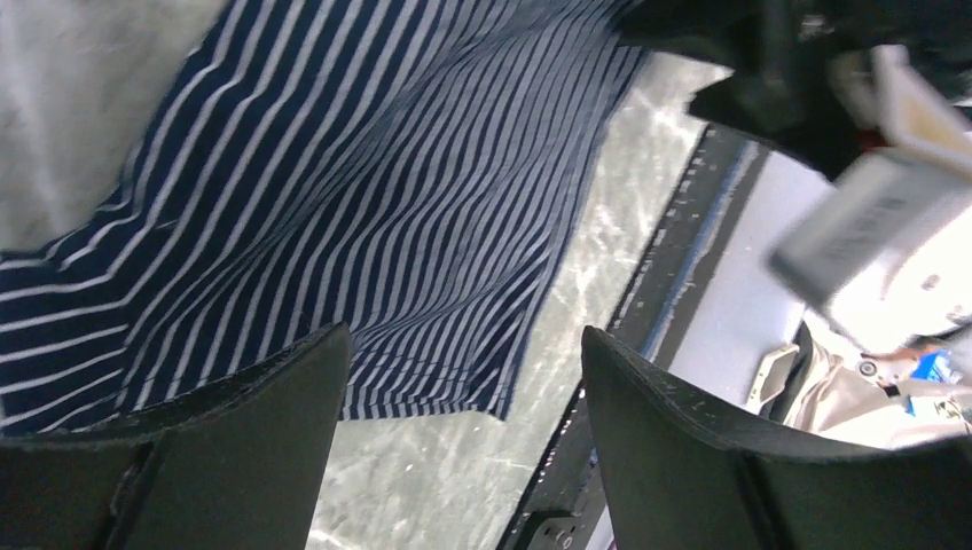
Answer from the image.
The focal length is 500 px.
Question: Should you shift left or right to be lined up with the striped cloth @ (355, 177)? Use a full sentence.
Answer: For alignment with the striped cloth, the direction of travel is left.

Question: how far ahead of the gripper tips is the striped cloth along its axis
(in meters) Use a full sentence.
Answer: Looking down the gripper's axis, the fingertips are behind the striped cloth by 0.055m.

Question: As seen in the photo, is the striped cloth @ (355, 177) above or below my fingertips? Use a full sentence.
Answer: The striped cloth @ (355, 177) appears above the fingertips in the photo.

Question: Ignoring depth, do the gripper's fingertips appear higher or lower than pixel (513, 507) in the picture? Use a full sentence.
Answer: The gripper's fingertips are higher in the picture.

